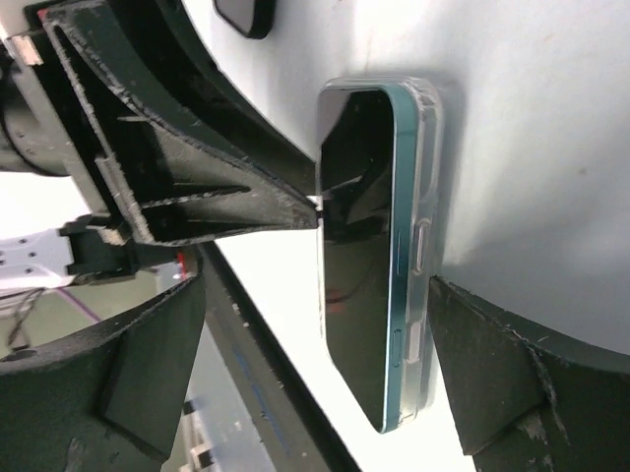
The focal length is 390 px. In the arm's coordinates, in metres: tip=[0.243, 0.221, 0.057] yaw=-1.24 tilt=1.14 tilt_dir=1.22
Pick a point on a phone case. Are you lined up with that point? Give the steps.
Phone case: at (416, 105)
Where the gripper would land, going straight down: (362, 271)
Gap right in the image ≈ 0.025 m
Gap up in the image ≈ 0.063 m
Image right, in the arm's axes = (cos(yaw), sin(yaw)) = (cos(-1.24), sin(-1.24)) = (0.325, -0.946)
Image up, in the arm's axes = (-sin(yaw), cos(yaw)) = (0.946, 0.325)
Move = gap right * image right + gap up * image up = 0.025 * (0.325, -0.946) + 0.063 * (0.946, 0.325) = (0.068, -0.003) m
Target = tip + move = (0.243, 0.221) + (0.068, -0.003) = (0.311, 0.218) m
Length of the move = sqrt(0.068^2 + (-0.003)^2) = 0.068 m
Lined up (within 0.02 m)? 0.068 >= 0.02, so no
